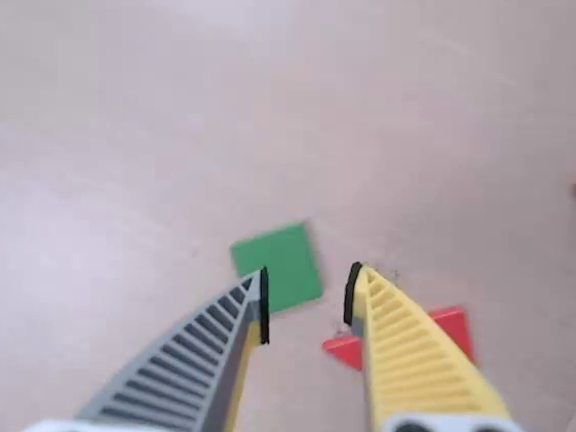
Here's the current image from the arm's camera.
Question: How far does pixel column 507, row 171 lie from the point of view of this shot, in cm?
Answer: 22.0

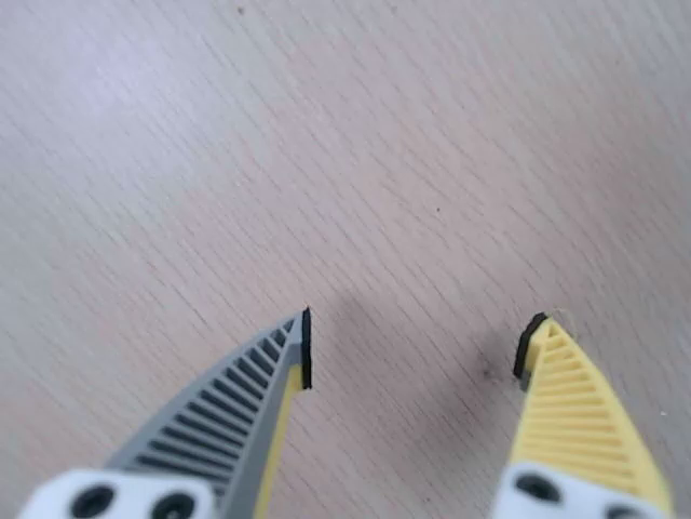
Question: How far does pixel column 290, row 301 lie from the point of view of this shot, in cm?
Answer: 13.7

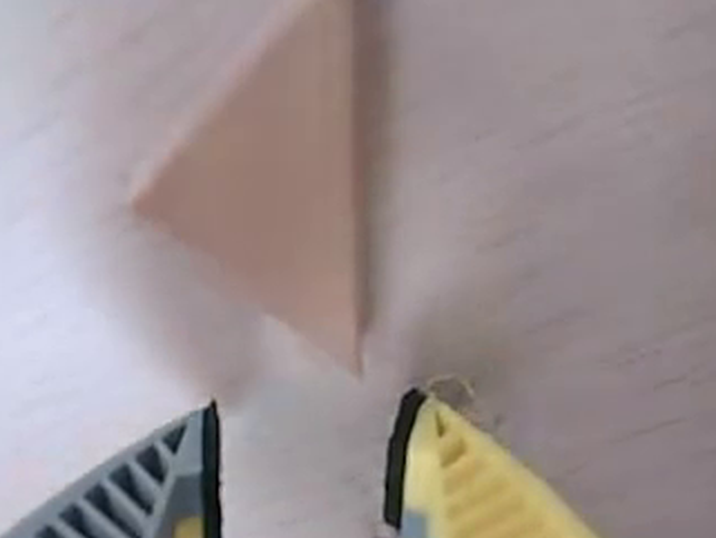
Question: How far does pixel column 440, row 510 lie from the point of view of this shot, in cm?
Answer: 10.8

